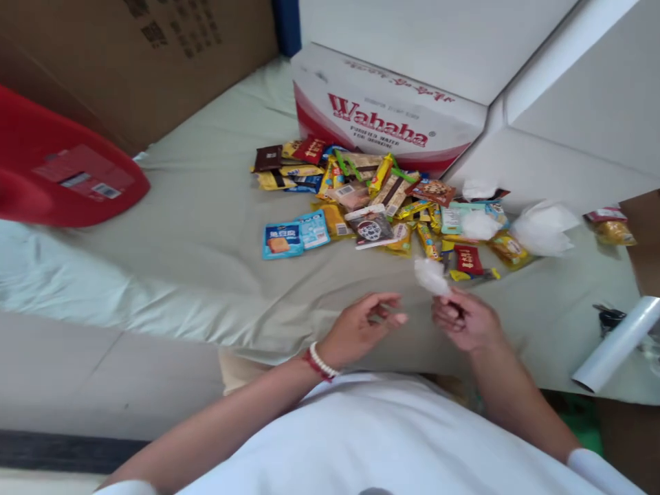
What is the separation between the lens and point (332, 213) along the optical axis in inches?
16.35

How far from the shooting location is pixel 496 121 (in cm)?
30.4

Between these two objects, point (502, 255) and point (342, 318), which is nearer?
point (342, 318)

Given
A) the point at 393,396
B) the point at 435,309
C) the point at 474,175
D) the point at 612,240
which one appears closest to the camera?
the point at 393,396

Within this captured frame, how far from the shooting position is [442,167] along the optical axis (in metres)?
0.433

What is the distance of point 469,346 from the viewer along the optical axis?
0.871ft

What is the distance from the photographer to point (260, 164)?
45.7 centimetres

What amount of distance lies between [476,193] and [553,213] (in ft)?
0.593

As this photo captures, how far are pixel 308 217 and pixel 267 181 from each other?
0.395ft

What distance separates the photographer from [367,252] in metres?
0.417

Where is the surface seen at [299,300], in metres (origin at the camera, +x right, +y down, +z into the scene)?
(-0.046, 0.114, 0.376)

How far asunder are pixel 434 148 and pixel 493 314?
1.326ft

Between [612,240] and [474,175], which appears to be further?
[612,240]

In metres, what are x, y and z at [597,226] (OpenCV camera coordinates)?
(0.740, -0.078, 0.461)

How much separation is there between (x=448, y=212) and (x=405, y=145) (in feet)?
0.650

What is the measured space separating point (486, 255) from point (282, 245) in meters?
0.427

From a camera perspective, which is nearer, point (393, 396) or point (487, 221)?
point (393, 396)

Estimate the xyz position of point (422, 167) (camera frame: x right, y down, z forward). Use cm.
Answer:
(20.3, -23.6, 45.0)

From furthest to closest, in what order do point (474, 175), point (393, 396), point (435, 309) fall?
point (474, 175) → point (435, 309) → point (393, 396)

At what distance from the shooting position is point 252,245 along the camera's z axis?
423 millimetres

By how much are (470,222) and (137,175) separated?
58.6cm

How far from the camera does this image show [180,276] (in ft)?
1.321

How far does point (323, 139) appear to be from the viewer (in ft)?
1.558
